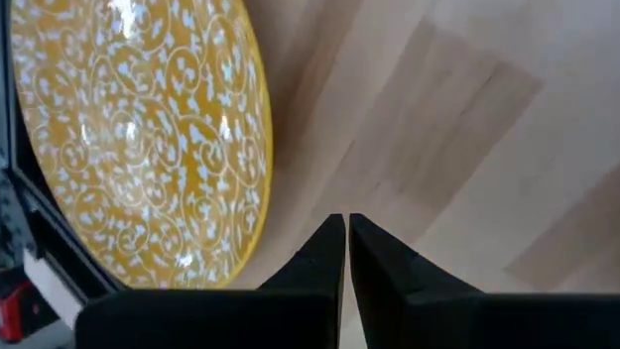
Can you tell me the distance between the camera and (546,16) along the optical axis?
0.092 m

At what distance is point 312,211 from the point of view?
14.6 centimetres

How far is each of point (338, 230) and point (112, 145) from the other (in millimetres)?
181

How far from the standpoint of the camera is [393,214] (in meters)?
0.128

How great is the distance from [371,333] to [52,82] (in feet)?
0.813

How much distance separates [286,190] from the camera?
15.2cm

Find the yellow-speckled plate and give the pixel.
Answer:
(132, 137)

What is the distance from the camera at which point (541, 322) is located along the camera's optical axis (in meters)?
0.034

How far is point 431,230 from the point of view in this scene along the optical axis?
122mm

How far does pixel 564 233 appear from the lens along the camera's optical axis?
3.95 inches

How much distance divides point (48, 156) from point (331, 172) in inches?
8.10

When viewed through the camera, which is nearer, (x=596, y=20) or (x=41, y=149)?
(x=596, y=20)

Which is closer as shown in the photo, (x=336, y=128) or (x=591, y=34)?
(x=591, y=34)

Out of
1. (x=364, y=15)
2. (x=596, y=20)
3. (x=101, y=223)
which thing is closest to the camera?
(x=596, y=20)

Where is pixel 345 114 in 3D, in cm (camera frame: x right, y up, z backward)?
(1.4, 2.4, -12.9)

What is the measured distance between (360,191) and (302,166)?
0.029 metres

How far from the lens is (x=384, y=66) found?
117 millimetres

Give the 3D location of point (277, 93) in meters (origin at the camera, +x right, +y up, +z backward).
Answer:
(-0.014, 0.036, -0.143)
